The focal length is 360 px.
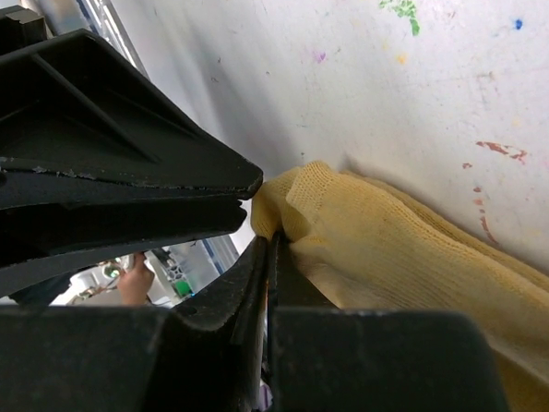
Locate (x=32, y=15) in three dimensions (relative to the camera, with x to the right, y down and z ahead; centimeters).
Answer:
(-8.1, -6.4, 12.2)

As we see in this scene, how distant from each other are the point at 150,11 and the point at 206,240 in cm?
20.3

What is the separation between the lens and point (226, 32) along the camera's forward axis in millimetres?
130

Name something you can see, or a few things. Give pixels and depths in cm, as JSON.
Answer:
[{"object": "sock", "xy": [396, 256], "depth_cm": 8.8}]

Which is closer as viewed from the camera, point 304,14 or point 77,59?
point 304,14

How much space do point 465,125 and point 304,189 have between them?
0.050 m

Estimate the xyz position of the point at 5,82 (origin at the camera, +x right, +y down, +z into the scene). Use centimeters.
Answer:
(-7.7, -3.5, 10.4)

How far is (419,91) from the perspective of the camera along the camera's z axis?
74 millimetres

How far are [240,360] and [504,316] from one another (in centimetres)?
5.3

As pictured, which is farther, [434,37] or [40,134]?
[40,134]

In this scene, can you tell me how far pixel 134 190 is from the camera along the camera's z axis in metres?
0.111

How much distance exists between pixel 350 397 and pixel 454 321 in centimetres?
1.2

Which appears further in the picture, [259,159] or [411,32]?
[259,159]

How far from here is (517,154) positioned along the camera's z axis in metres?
0.063

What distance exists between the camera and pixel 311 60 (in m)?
0.098

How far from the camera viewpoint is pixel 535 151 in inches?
2.35

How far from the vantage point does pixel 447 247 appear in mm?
78

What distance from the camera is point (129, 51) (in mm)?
262
